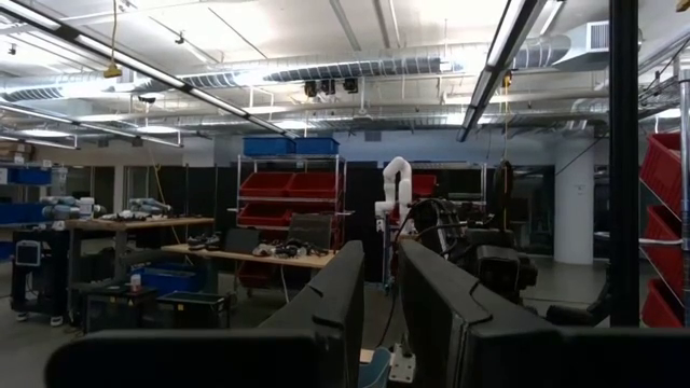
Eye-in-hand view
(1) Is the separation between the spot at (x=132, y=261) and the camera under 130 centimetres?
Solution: No.
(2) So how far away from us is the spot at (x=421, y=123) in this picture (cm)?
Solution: 486.4 centimetres or so.
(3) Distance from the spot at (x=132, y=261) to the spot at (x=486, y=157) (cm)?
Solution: roughly 443.1 centimetres
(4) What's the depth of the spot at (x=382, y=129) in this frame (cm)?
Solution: Estimated at 507.0 centimetres.
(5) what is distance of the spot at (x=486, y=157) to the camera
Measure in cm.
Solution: Approximately 488.9 centimetres.
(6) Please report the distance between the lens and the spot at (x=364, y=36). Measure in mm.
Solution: 3568 millimetres or so.
